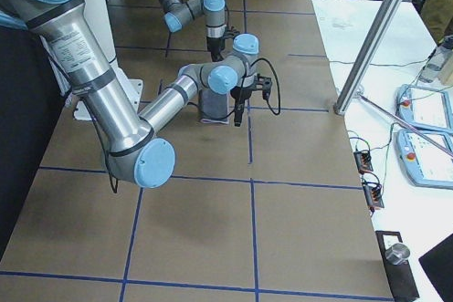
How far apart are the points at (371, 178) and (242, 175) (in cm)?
54.6
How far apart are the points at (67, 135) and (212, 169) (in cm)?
60.3
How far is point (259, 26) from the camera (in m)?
1.85
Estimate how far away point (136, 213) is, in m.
1.16
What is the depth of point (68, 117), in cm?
142.5
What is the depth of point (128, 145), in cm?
73.5
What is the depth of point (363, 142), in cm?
146.6
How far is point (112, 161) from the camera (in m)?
0.82
